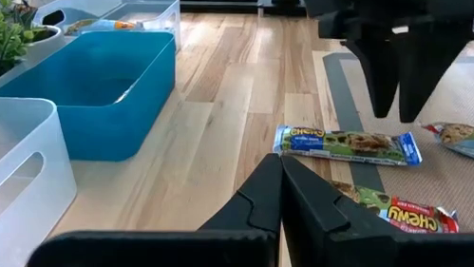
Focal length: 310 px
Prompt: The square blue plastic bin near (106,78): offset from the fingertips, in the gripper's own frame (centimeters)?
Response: 22.1 cm left; 3.9 cm down; 32.6 cm forward.

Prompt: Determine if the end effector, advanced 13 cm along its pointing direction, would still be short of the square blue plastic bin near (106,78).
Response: Yep.

